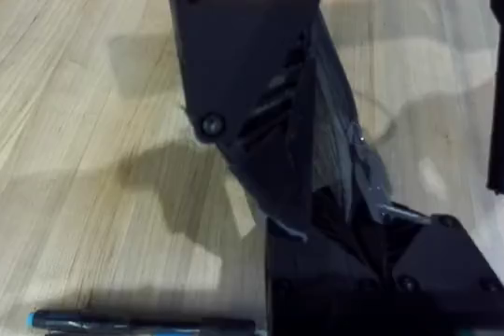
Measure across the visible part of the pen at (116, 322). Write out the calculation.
Physical span ≈ 12.8 cm
Edge pixels: (27, 322), (255, 322)
Apparent span = 255 - 27 = 228 px
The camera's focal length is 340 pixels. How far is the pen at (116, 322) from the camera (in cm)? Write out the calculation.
Distance = focal length × physical span / apparent span = 340 × 12.8 / 228 = 19.1 cm
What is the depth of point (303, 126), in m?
0.119
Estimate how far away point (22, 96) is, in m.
0.253
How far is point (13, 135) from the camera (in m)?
0.239
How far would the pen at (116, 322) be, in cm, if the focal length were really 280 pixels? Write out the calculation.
Distance = focal length × physical span / apparent span = 280 × 12.8 / 228 = 15.7 cm
